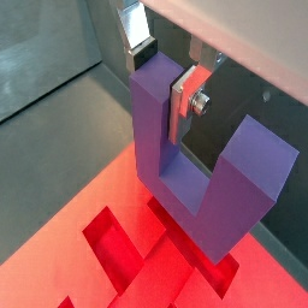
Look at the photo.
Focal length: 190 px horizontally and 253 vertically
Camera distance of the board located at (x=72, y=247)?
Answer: That's 194 millimetres.
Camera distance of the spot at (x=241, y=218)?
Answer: That's 115 millimetres.
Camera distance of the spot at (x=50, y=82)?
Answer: That's 374 millimetres.
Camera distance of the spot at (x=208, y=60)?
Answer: That's 102 millimetres.
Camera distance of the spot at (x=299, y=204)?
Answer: That's 230 millimetres.
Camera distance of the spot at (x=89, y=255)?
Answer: That's 191 millimetres.
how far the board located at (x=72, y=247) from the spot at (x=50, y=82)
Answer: They're about 282 millimetres apart.
